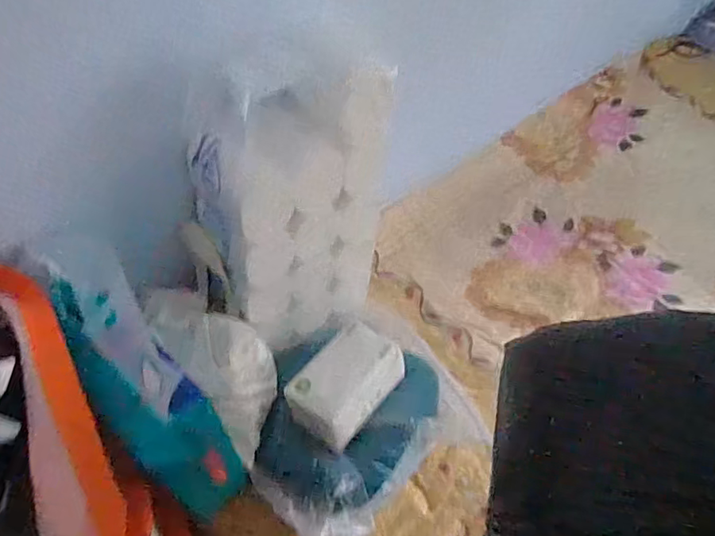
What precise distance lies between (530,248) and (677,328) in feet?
2.140

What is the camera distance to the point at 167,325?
74.1 cm

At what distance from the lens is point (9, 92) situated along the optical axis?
1.972ft

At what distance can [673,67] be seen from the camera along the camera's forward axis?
59.85 inches

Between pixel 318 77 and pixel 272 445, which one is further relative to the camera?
pixel 272 445

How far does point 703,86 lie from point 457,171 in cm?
70.6

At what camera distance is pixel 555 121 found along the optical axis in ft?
4.449

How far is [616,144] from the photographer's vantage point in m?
1.392

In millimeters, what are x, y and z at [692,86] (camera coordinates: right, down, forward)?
(824, -445, 1482)

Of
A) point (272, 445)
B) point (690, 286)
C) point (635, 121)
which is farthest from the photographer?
point (635, 121)

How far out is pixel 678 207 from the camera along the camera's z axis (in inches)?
50.72

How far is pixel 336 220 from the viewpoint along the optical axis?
0.751 m

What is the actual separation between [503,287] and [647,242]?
1.062 ft

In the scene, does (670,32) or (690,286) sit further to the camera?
(670,32)

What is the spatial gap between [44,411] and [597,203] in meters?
1.176

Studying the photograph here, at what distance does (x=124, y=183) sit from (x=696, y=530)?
2.339 feet

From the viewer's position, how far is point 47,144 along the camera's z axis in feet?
2.097

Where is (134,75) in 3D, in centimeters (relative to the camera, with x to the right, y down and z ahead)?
(-29.1, -24.8, 70.0)

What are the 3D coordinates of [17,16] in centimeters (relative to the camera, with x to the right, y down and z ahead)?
(-37.4, -27.5, 58.5)

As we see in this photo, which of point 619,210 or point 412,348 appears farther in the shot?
point 619,210

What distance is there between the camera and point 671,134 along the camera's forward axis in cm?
139.5

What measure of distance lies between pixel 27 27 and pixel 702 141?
139.3 centimetres

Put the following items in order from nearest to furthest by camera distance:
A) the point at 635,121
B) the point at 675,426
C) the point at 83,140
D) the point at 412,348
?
the point at 675,426
the point at 83,140
the point at 412,348
the point at 635,121
